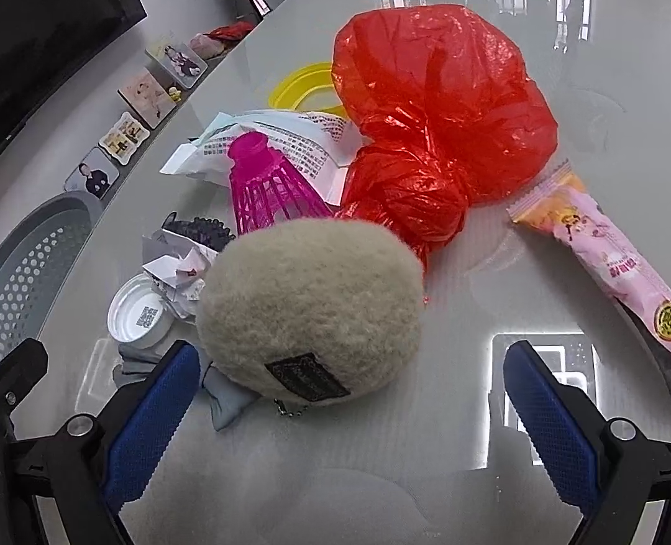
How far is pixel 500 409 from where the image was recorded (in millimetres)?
122

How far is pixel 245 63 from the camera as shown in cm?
35.4

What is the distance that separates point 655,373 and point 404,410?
103mm

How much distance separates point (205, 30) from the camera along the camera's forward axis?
4.767 ft

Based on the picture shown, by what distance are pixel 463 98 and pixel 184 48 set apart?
4.905 ft

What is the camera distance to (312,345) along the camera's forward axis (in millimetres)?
99

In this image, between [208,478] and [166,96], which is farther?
[166,96]

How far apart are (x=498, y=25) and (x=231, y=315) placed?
37.3 cm

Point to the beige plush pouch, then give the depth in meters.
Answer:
(308, 303), 0.095 meters

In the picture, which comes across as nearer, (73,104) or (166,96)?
(73,104)

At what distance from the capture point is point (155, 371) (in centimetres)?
9.2

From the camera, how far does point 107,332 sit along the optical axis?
0.187 m

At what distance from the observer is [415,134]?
14.0 centimetres

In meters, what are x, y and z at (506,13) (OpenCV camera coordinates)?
(0.184, -0.279, 0.314)

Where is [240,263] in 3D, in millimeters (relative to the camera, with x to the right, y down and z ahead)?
(-26, -2, 104)

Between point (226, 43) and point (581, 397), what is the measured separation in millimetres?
1722

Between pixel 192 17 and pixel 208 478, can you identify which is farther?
pixel 192 17

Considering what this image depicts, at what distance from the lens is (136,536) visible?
0.389 feet
